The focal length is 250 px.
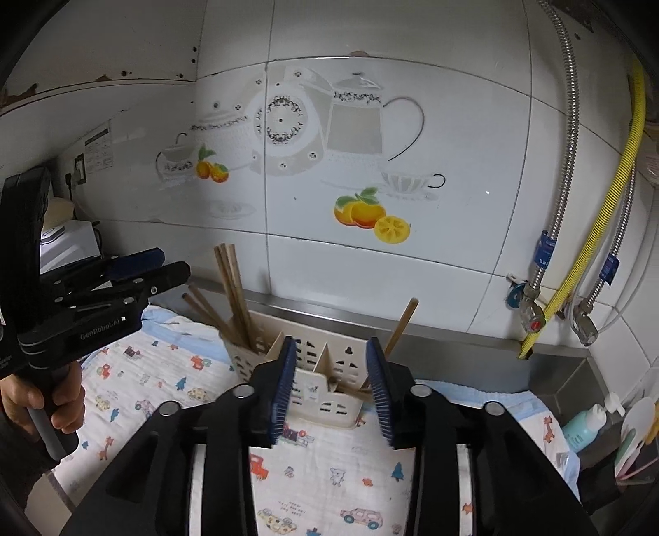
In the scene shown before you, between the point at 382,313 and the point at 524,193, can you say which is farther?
the point at 382,313

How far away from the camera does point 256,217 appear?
0.353m

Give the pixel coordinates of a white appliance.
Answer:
(70,243)

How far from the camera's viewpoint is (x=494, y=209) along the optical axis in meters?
0.258

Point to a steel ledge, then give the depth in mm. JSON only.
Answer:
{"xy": [453, 338], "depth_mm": 351}

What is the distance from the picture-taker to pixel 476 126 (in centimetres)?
21.5

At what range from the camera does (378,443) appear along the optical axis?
1.027ft

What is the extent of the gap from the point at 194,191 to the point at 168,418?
38.7 centimetres

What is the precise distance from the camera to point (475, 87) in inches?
7.43

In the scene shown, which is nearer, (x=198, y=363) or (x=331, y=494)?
(x=331, y=494)

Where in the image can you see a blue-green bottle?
(585, 425)

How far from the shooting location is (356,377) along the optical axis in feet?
1.110

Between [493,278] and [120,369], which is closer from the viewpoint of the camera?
[493,278]

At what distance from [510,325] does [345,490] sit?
35.0 cm

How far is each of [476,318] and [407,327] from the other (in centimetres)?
11.4

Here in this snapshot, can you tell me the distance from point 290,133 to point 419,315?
31.4cm

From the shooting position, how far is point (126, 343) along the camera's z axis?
1.357 ft

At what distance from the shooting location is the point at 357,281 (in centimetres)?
36.6

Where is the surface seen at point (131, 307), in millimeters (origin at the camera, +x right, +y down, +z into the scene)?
(-118, 16, 117)

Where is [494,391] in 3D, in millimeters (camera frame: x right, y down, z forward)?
(318, 215, 379)
